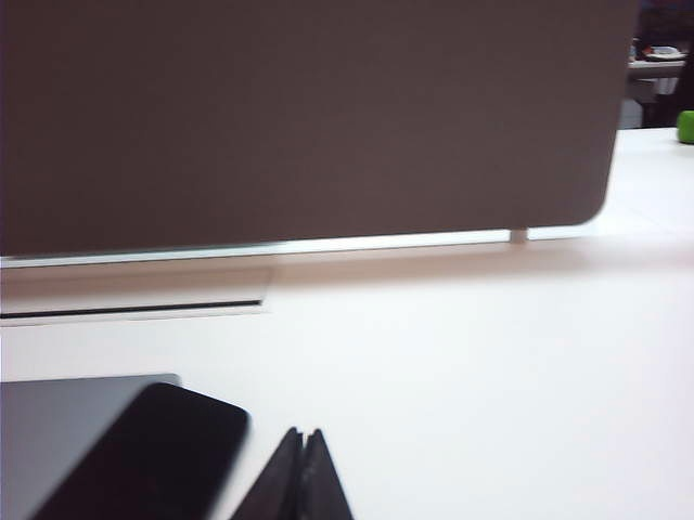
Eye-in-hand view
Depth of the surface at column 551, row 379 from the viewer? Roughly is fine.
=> Maybe 39 centimetres.
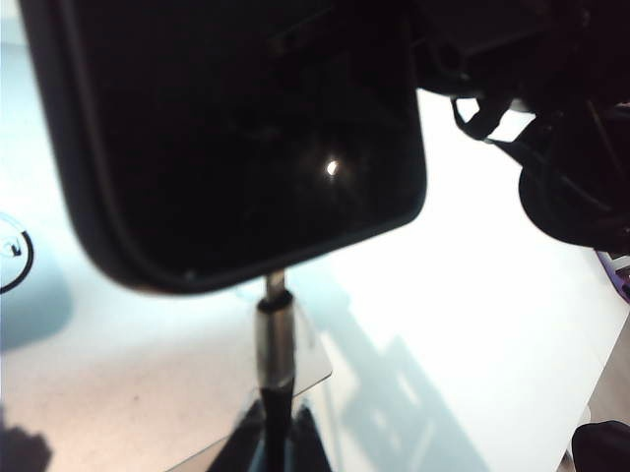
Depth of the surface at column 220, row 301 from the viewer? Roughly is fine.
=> Maybe 25 centimetres.
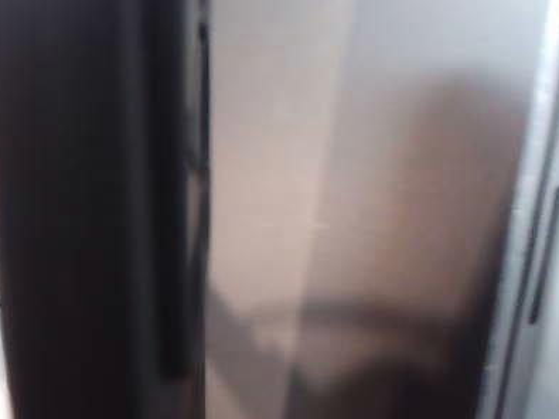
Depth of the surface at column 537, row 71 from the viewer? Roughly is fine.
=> Maybe 11 centimetres.
